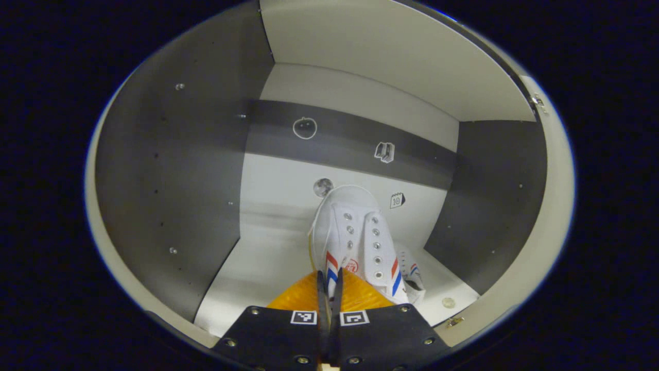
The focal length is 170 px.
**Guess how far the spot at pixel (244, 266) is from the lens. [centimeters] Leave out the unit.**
19.1

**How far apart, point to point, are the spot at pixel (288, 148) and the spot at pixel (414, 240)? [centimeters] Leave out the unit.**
35.9

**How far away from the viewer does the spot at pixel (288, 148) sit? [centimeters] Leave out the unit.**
24.0

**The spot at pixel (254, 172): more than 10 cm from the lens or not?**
yes

